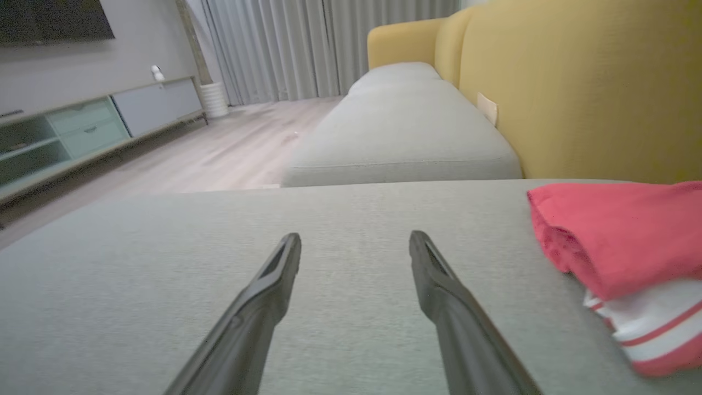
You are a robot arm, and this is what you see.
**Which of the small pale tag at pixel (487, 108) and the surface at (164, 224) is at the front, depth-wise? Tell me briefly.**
The surface at (164, 224) is nearer.

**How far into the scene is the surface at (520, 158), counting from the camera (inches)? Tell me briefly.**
I'd say 23.8 inches.

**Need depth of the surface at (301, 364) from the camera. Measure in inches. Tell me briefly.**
I'd say 7.2 inches.

